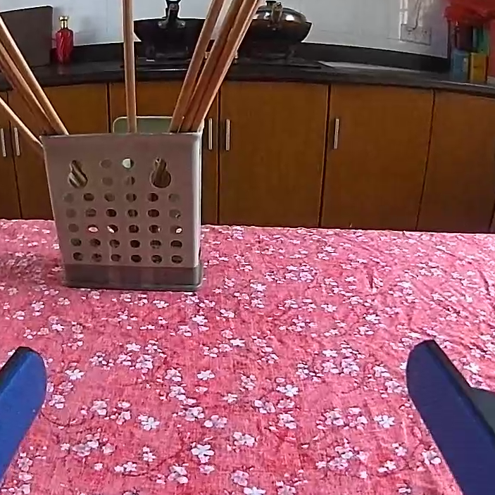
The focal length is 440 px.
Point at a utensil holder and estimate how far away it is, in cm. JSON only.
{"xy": [127, 216], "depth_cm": 36.2}
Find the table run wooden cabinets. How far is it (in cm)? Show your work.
Position in the image: (270, 153)
Edge pixels: (217, 151), (324, 155)
Size in pixels = sqrt((324 - 217)^2 + (155 - 151)^2) = 107 px
Real size: about 38.3 cm
Depth = focal length * real size / size in pixels = 440 * 38.3 / 107 = 157.5 cm
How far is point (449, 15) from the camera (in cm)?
177.9
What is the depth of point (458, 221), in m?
1.66
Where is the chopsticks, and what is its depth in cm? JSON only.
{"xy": [215, 54], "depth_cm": 28.8}
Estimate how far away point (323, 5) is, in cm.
184.2
